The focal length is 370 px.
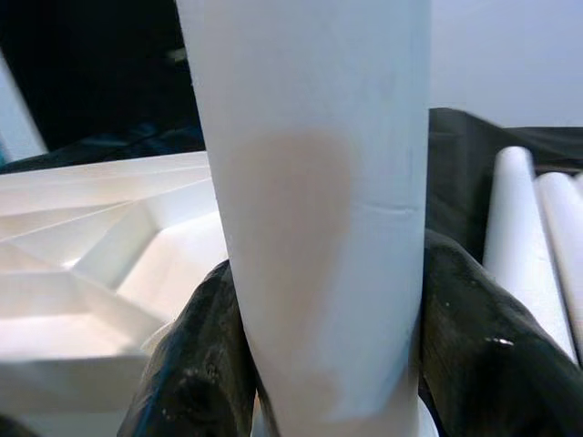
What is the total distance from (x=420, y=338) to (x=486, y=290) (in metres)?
0.016

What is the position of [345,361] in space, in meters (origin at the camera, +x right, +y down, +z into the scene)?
(0.009, 0.026, 0.064)

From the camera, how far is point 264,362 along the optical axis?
6.8 centimetres

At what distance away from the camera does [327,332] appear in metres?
0.062

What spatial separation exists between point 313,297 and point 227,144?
0.091 ft

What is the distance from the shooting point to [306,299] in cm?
6.0

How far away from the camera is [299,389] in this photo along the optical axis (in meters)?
0.068

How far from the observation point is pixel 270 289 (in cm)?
6.1

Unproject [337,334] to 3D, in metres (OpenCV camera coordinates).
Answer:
(0.008, 0.021, 0.062)

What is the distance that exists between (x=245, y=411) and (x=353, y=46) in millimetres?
62

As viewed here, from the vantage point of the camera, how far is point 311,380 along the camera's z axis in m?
0.066

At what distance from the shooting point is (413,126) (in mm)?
56

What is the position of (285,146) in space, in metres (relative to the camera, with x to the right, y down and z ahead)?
(-0.001, -0.010, 0.055)

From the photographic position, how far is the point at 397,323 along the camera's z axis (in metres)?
0.065

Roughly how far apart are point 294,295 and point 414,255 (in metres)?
0.021

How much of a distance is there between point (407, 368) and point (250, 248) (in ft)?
0.125

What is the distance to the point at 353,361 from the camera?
6.4cm
